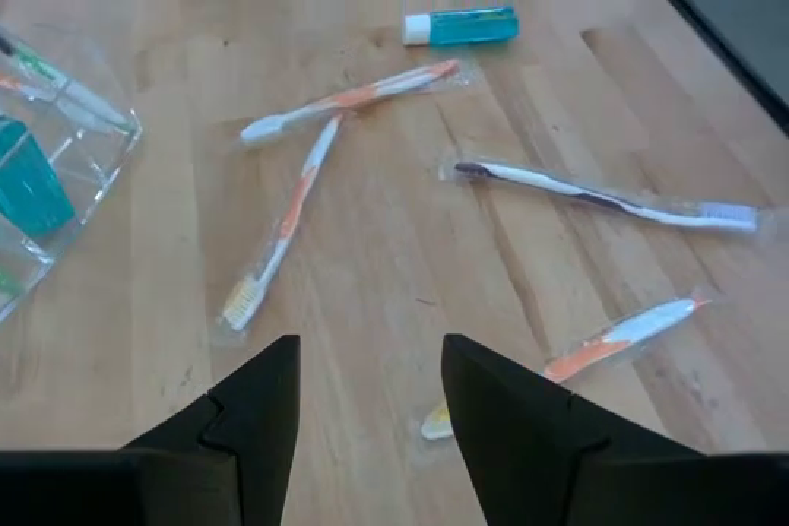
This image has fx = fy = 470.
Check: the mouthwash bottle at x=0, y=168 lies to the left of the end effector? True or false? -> true
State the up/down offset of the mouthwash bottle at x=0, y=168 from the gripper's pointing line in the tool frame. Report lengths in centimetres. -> up 1.7cm
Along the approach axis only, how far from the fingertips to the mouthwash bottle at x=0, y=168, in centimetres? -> approx. 17.7cm
